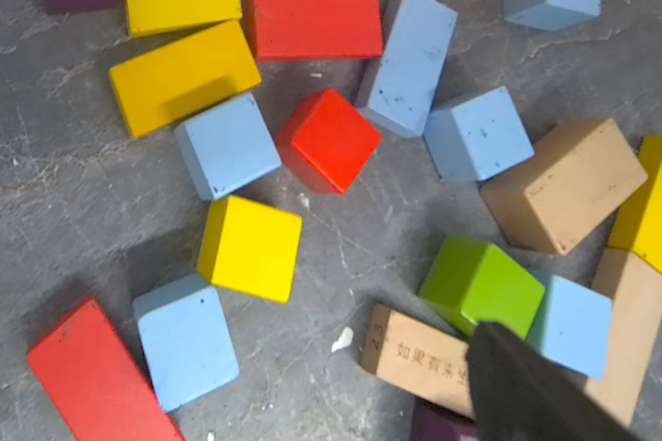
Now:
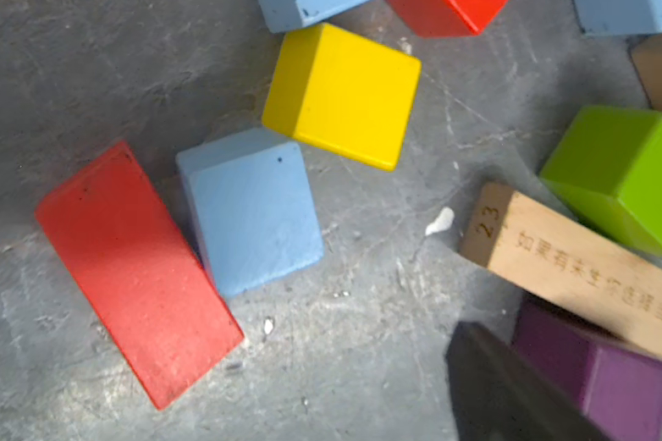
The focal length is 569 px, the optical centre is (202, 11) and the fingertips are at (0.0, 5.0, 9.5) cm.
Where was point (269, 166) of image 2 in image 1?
[194, 307]
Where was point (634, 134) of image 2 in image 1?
[471, 259]
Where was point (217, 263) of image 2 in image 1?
[162, 387]
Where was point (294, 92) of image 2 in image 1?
[212, 248]
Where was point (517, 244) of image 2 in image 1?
[397, 354]
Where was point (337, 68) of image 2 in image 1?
[240, 229]
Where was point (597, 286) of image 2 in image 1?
[465, 385]
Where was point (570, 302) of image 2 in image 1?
[445, 400]
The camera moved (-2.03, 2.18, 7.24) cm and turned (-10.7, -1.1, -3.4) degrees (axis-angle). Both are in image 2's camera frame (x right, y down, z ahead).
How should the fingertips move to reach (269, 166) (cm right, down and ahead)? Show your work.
Same point in image 1: (194, 307)
Lens distortion: small
Corrected for the turn = (194, 307) rotated by (10.7, 1.1, 3.4) degrees = (192, 182)
Parallax in x = 192 - 269 = -77 px
Pixels from centre = 192 - 202 = -10 px
Depth = (focal length * move right - pixels from centre * move ahead) / parallax = (569 * (-2.03) - (-10) * 7.24) / (-77) = (-1155.07 - (-72.4)) / (-77) = -1082.67 / (-77) = 14.1 cm
Right of the camera: about 1.7 cm
Down from the camera: about 3.6 cm
Offset = (right, down, depth) - fingertips = (1.7, 3.6, 14.1) - (0.0, 5.0, 9.5) = (1.7, -1.4, 4.6) cm
Is that point where the fingertips would close? no
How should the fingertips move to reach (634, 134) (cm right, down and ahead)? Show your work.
Same point in image 1: (471, 259)
Lens distortion: small
Corrected for the turn = (471, 259) rotated by (10.7, 1.1, 3.4) degrees = (456, 157)
Parallax in x = 456 - 634 = -178 px
Pixels from centre = 456 - 202 = 254 px
Depth = (focal length * move right - pixels from centre * move ahead) / parallax = (569 * (-2.03) - 254 * 7.24) / (-178) = (-1155.07 - 1838.96) / (-178) = -2994.03 / (-178) = 16.8 cm
Right of the camera: about 12.8 cm
Down from the camera: about 3.4 cm
Offset = (right, down, depth) - fingertips = (12.8, 3.4, 16.8) - (0.0, 5.0, 9.5) = (12.8, -1.6, 7.3) cm
Is that point where the fingertips would close? no
